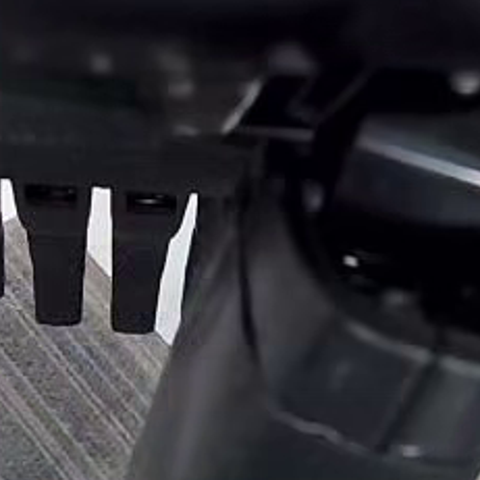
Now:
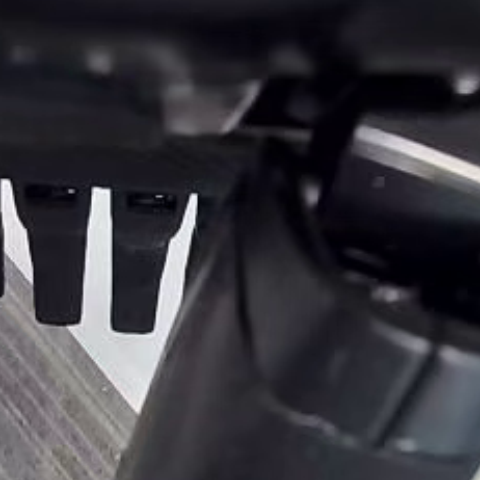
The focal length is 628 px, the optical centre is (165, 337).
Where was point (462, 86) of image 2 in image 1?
on the gripper
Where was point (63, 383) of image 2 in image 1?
hidden
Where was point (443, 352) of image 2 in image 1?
on the gripper
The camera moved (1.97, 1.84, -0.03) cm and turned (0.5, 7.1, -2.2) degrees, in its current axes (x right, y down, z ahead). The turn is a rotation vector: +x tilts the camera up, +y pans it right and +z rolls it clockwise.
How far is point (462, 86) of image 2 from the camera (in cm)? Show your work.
In image 1: it moves with the camera, so can't triangulate
Depth: about 4.9 cm
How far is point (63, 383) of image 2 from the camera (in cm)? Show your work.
In image 1: hidden, so can't triangulate
Depth: about 63.8 cm
